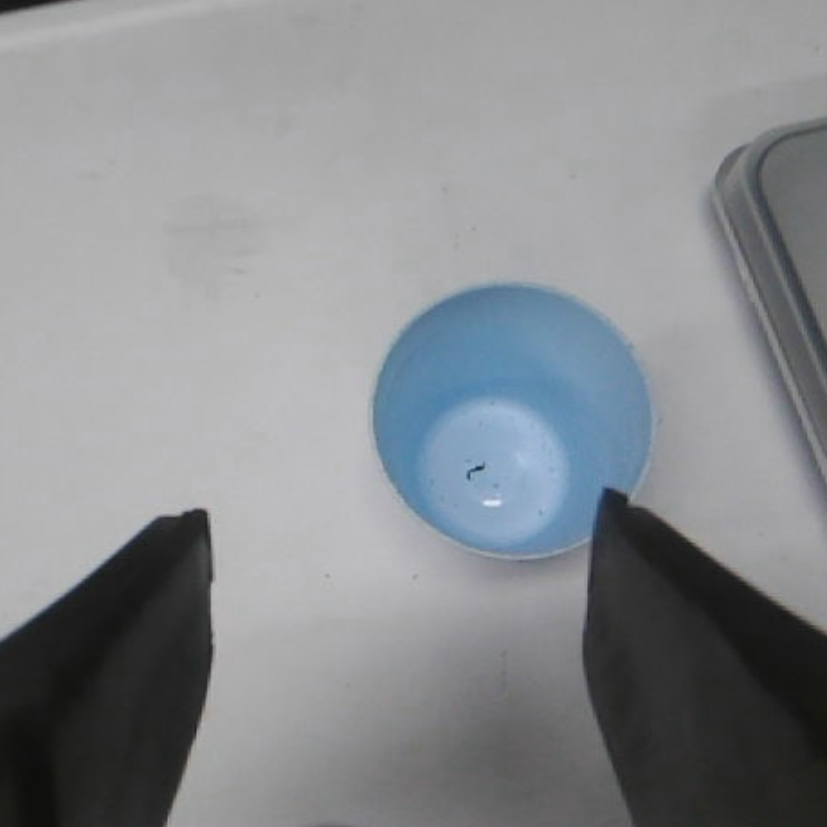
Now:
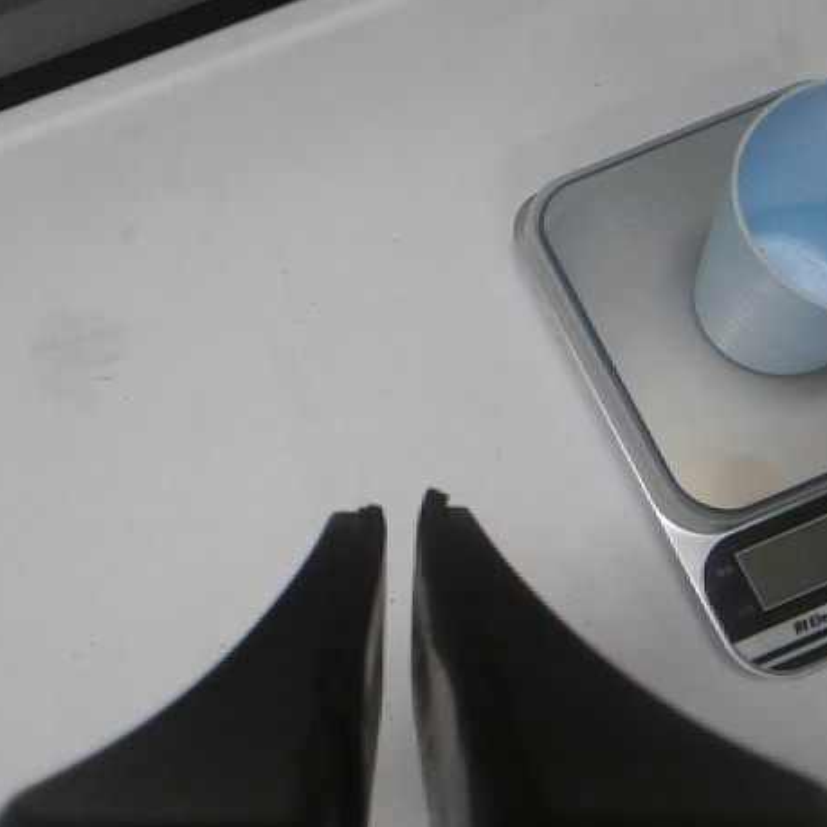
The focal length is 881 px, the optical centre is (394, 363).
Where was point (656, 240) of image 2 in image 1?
out of view
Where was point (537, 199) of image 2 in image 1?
[753, 147]
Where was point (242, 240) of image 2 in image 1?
[405, 151]
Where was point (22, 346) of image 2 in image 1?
[156, 225]
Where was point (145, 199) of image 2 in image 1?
[306, 92]
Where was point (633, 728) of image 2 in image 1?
on the gripper
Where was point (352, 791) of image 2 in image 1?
on the gripper
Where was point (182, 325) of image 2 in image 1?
[329, 229]
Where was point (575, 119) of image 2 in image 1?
[789, 77]
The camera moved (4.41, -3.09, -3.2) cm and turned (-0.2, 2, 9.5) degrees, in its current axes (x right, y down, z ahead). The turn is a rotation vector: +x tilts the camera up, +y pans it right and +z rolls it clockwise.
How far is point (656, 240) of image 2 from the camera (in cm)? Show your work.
Same point in image 1: out of view, so can't triangulate
Depth by eye ≈ 33.4 cm
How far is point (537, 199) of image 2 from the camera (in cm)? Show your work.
Same point in image 1: (753, 147)
Lens distortion: small
With the camera's turn undone = (753, 147) rotated by (0.2, -2, -9.5) degrees = (678, 93)
Disparity in x = 678 - 537 = 141 px
Pixels from centre = 678 - 394 = 284 px
Depth = (focal length * move right - pixels from centre * move ahead) / disparity = (881 * 4.41 - 284 * (-3.2)) / 141 = (3885.21 - (-908.8)) / 141 = 4794.01 / 141 = 34.0 cm
